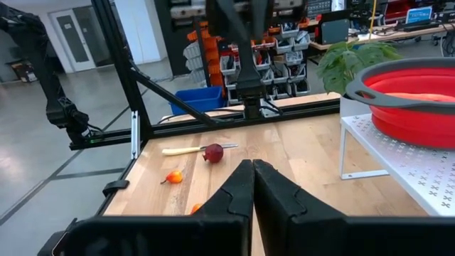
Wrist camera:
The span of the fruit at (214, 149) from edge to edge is 47 mm.
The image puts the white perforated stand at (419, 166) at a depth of 278 mm.
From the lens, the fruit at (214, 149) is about 578 mm away.
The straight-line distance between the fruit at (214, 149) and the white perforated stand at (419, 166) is 403 mm.
